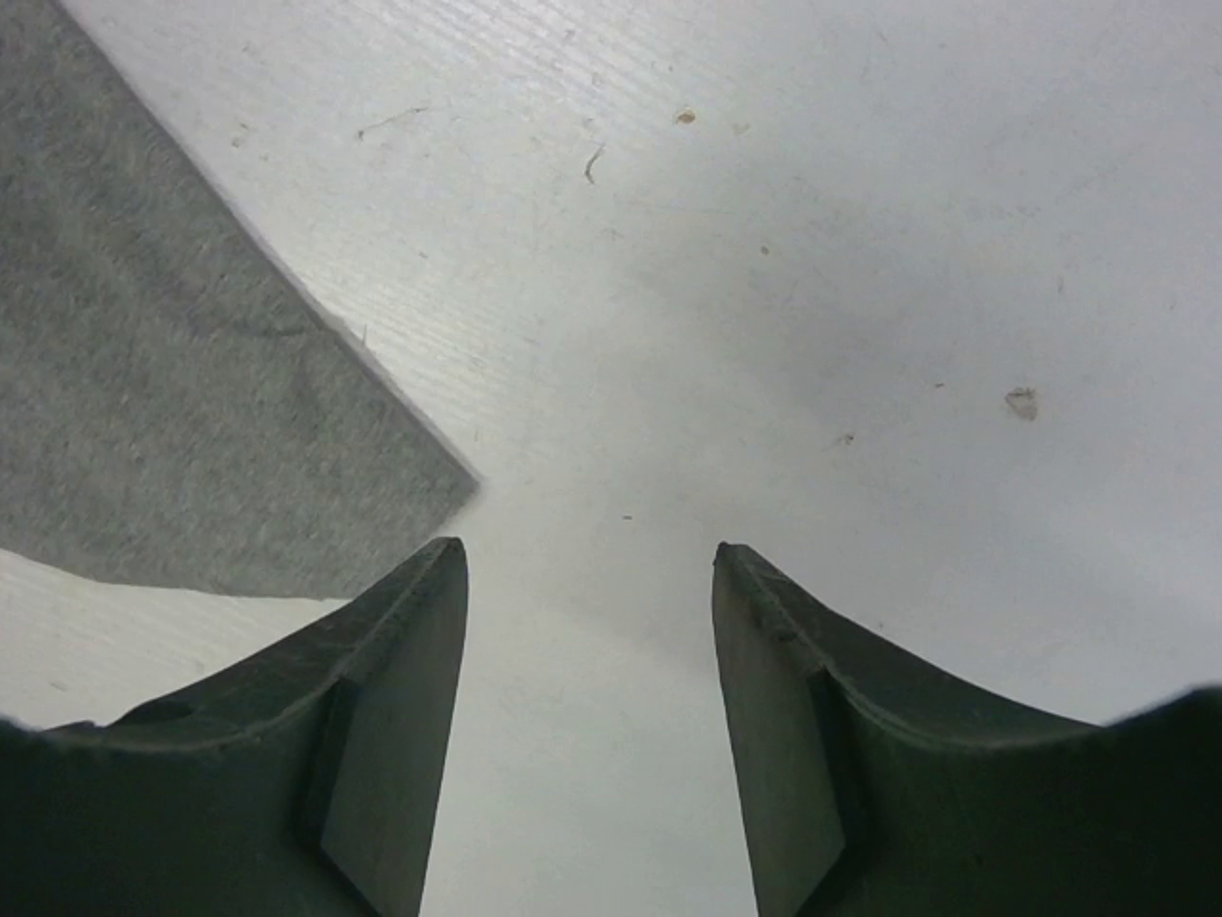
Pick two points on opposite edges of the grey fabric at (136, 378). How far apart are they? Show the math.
Real size ≈ 15.9 cm
Edges: (136, 100), (136, 583)
Size in pixels = 583 - 100 = 483 px
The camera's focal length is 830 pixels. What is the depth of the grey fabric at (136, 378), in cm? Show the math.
Distance = focal length * real size / size in pixels = 830 * 15.9 / 483 = 27.3 cm
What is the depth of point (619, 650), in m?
0.29
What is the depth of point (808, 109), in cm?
22.6
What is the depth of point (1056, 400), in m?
0.25
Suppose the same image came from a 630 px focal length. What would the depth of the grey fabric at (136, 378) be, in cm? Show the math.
Distance = focal length * real size / size in pixels = 630 * 15.9 / 483 = 20.7 cm
